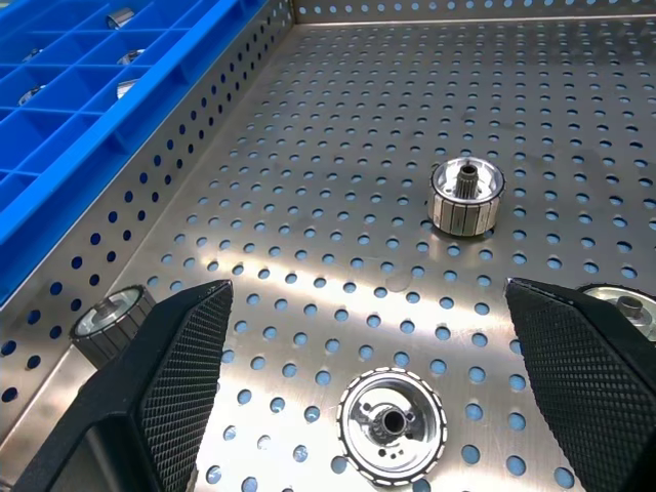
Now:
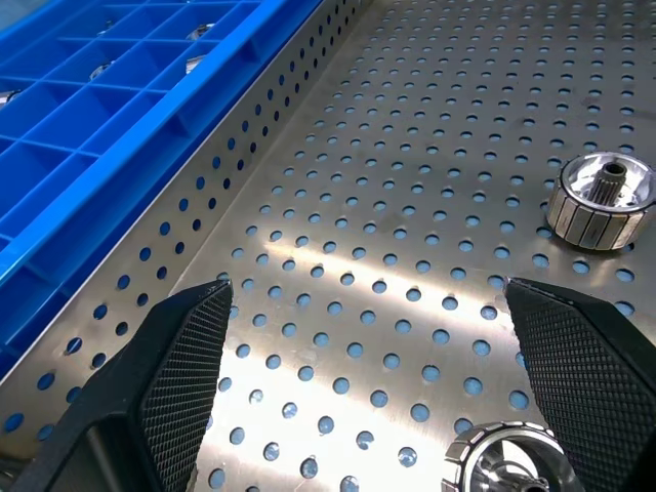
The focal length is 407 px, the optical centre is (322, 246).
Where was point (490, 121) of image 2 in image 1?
[387, 134]
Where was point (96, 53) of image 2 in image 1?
[25, 79]
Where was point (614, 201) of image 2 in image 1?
[474, 195]
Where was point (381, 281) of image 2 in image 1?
[293, 274]
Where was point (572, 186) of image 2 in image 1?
[444, 185]
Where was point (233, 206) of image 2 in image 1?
[162, 217]
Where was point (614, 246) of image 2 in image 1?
[476, 232]
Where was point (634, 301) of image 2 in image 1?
[492, 275]
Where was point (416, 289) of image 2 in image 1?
[322, 278]
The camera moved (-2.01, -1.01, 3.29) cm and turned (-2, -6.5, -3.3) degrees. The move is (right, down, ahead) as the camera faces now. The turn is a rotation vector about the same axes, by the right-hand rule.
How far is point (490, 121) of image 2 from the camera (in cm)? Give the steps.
Same point in image 1: (387, 134)
Lens distortion: small
With the camera's turn undone = (387, 134) rotated by (2, 6.5, 3.3) degrees = (443, 121)
Shift in x = 443 - 490 = -47 px
Pixels from centre = 443 - 322 = 121 px
Depth = (focal length * move right - pixels from centre * move ahead) / shift = (407 * (-2.01) - 121 * 3.29) / (-47) = (-818.07 - 398.09) / (-47) = -1216.16 / (-47) = 25.9 cm
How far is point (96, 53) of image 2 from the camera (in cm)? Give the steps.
Same point in image 1: (25, 79)
Lens distortion: small
With the camera's turn undone = (25, 79) rotated by (2, 6.5, 3.3) degrees = (96, 60)
Shift in y = 60 - 53 = 7 px, too small to triangulate
Depth by eye ~ 32.6 cm
